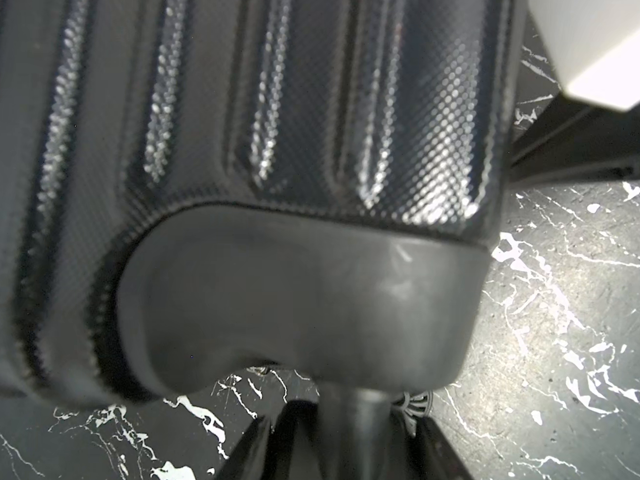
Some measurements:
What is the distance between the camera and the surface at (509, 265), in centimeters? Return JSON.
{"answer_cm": 24.5}

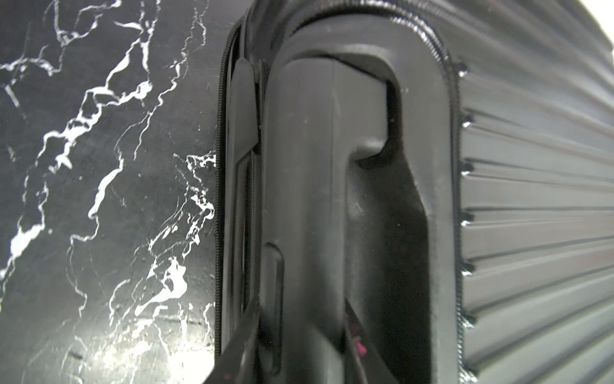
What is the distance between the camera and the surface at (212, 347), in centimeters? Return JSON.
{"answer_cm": 23.8}

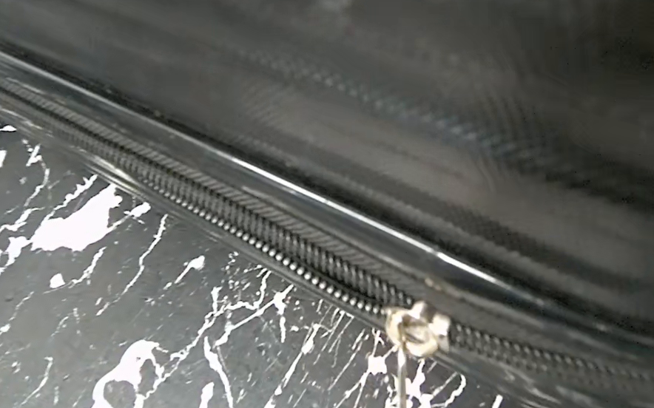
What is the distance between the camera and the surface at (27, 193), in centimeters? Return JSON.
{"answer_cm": 27.3}

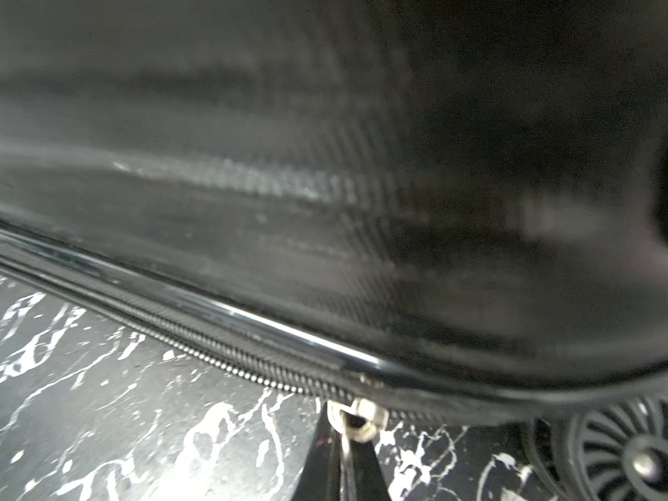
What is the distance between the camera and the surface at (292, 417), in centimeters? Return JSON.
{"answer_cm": 15.9}

